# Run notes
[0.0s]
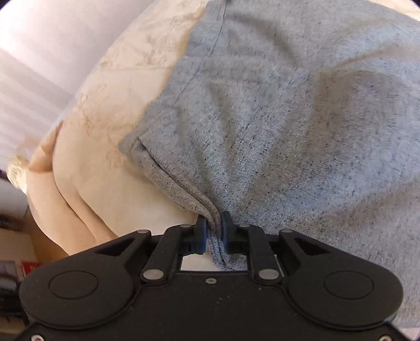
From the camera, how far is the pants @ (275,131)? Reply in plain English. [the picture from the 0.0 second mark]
Along the camera's viewing axis, the pants @ (275,131) is 15.6 cm out.
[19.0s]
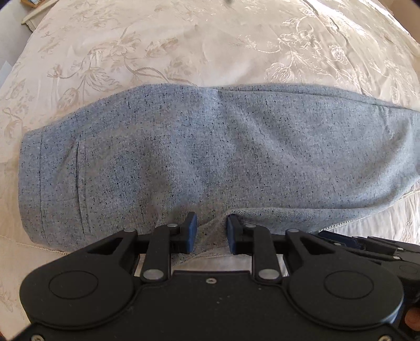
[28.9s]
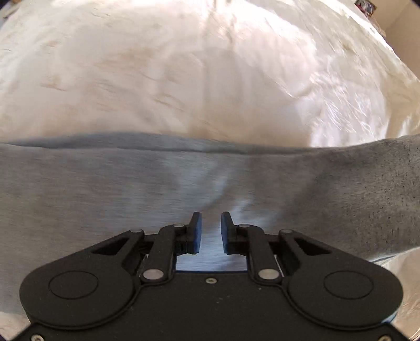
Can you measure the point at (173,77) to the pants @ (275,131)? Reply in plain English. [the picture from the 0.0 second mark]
The point at (173,77) and the pants @ (275,131) are 16.3 cm apart.
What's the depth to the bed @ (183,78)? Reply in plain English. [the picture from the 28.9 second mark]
Relative to the camera, the bed @ (183,78) sits at a depth of 22.7 cm.
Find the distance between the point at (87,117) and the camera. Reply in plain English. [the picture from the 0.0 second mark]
Looking through the camera, the point at (87,117) is about 30.6 cm away.
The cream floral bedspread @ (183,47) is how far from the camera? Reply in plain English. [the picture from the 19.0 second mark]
The camera sees the cream floral bedspread @ (183,47) at a depth of 24.7 cm.
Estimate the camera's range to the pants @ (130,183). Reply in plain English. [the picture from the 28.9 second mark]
The z-distance from the camera to the pants @ (130,183) is 17.8 cm.
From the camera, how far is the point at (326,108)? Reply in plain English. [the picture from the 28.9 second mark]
The camera is separated from the point at (326,108) by 26.2 cm.
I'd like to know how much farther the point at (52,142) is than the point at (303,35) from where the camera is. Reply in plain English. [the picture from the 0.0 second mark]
The range offset of the point at (52,142) beyond the point at (303,35) is 17.4 cm.
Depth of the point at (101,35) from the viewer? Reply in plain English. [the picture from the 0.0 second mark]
From where the picture was taken, the point at (101,35) is about 81.9 cm away.
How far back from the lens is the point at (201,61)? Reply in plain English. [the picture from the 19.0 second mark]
The point at (201,61) has a depth from the camera of 24.0 cm.
